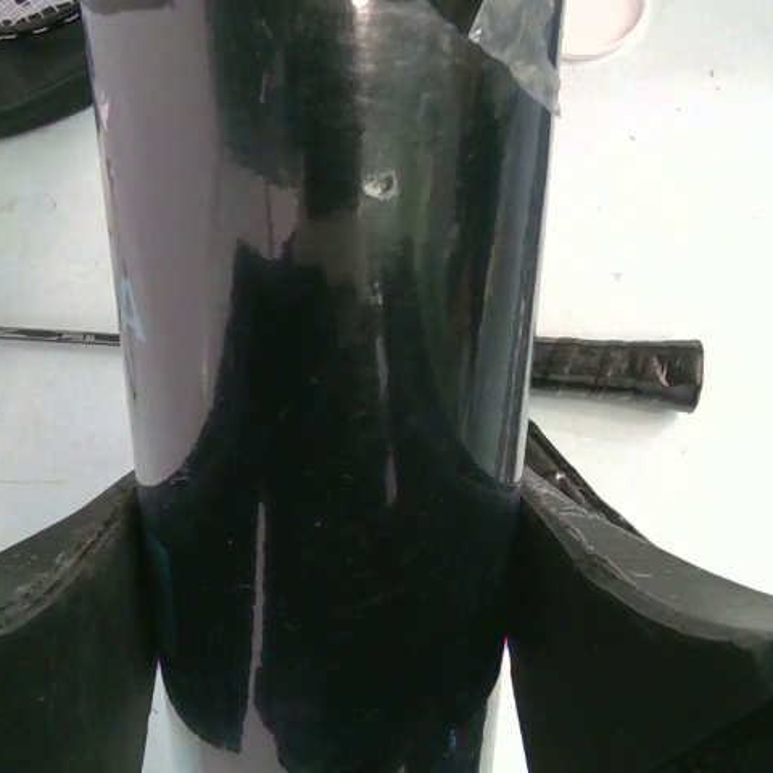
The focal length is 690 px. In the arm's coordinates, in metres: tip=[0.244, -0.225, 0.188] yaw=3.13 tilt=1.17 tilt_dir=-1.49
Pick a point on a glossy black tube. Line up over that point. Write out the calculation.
Glossy black tube: pixel (322, 137)
Spot straight below the gripper: (336, 471)
Offset right in the image ~ 0.018 m (as if seen from straight overhead; perspective puts the point's pixel left of the landing spot)
Offset up in the image ~ 0.021 m
Image right, in the arm's axes = (cos(yaw), sin(yaw)) = (cos(3.13), sin(3.13)) = (-1.000, 0.012)
Image up, in the arm's axes = (-sin(yaw), cos(yaw)) = (-0.012, -1.000)
Move = offset right * image right + offset up * image up = 0.018 * (-1.000, 0.012) + 0.021 * (-0.012, -1.000) = (-0.018, -0.021) m
Goal = tip + move = (0.244, -0.225) + (-0.018, -0.021) = (0.226, -0.246) m
Distance to move = sqrt((-0.018)**2 + (-0.021)**2) = 0.028 m
Already lined up (within 0.02 m)? 0.028 >= 0.02, so no
